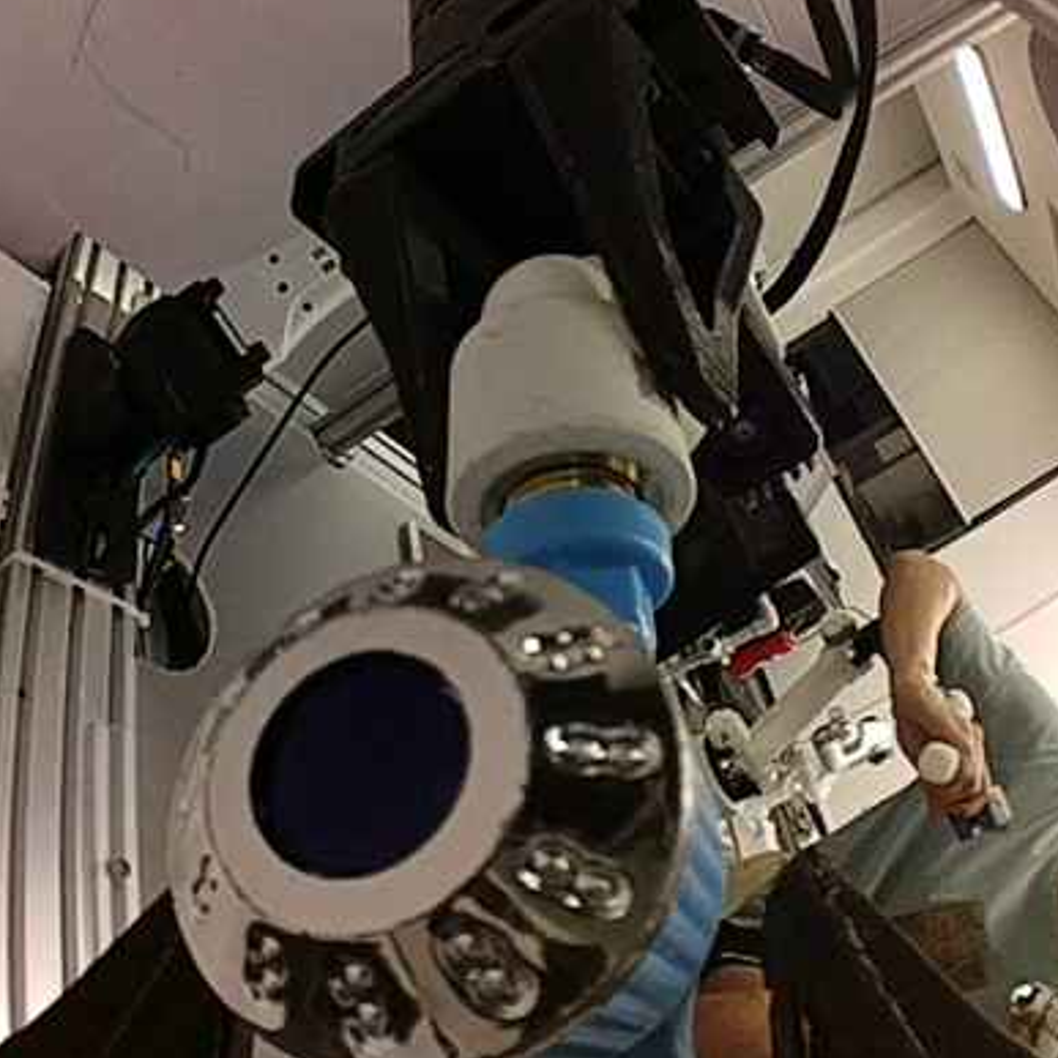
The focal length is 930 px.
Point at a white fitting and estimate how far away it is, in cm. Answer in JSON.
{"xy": [550, 381], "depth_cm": 13.2}
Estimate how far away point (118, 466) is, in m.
0.559
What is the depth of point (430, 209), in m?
0.188
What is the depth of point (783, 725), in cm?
101.7
